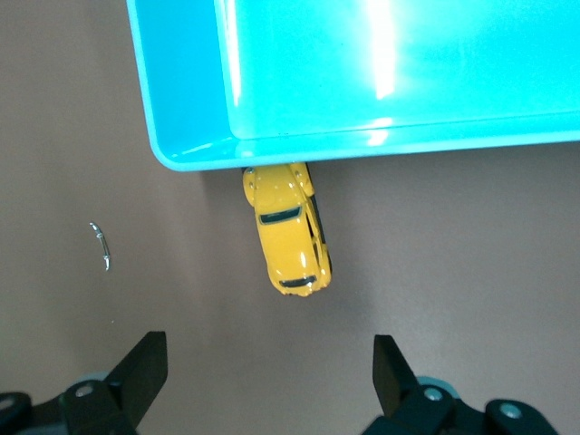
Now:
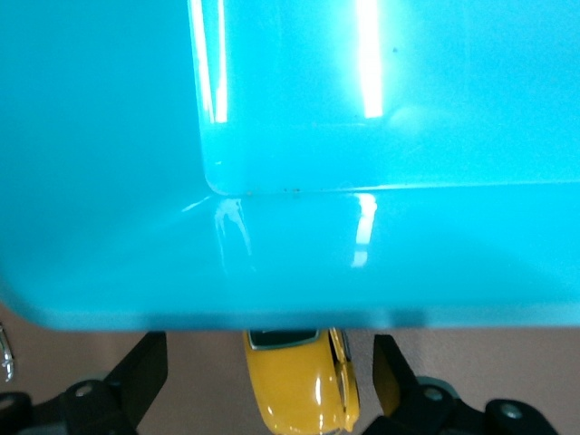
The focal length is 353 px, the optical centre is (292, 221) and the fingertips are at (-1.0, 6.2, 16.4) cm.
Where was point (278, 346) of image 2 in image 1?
[276, 222]
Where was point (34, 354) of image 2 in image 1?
[122, 251]
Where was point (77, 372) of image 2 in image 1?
[148, 254]
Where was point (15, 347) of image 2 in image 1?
[111, 247]
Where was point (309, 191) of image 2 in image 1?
[294, 135]
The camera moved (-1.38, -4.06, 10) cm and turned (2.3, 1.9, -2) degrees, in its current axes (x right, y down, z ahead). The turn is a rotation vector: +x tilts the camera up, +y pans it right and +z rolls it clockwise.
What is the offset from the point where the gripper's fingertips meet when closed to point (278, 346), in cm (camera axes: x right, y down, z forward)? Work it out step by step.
Match in image 1: (276, 222)
Lens distortion: small
Without the rotation = (276, 222) rotated by (-2.3, -1.9, 2) degrees = (264, 235)
Shift in y = 235 − 346 = -111 px
Pixels from centre = 235 − 221 = 14 px
Depth = (focal length × move down − pixels from centre × move ahead) / shift = (353 × (-4.06) − 14 × 10) / (-111) = (-1433.18 − 140) / (-111) = -1573.18 / (-111) = 14.2 cm
Right of the camera = (x − centre x) × depth / focal length = (278 − 292) × 14.2 / 353 = -0.6 cm
Down from the camera = (y − centre y) × depth / focal length = (346 − 221) × 14.2 / 353 = 5.0 cm
Offset = (right, down, depth) − fingertips = (-0.6, 5.0, 14.2) − (-1.0, 6.2, 16.4) = (0.4, -1.2, -2.2) cm
If I closed now, would that point be between the fingertips? maybe
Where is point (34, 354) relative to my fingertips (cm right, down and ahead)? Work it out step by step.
Match in image 1: (122, 251)
Lens distortion: small
Without the rotation = (122, 251) rotated by (-2.3, -1.9, 2) degrees = (105, 260)
Shift in y = 260 − 354 = -94 px
Pixels from centre = 260 − 221 = 39 px
Depth = (focal length × move down − pixels from centre × move ahead) / shift = (353 × (-4.06) − 39 × 10) / (-94) = (-1433.18 − 390) / (-94) = -1823.18 / (-94) = 19.4 cm
Right of the camera ≈ -14.4 cm
Down from the camera ≈ 7.4 cm
Offset = (right, down, depth) − fingertips = (-14.4, 7.4, 19.4) − (-1.0, 6.2, 16.4) = (-13.4, 1.2, 3.0) cm
If I closed now, would that point be between the fingertips? no
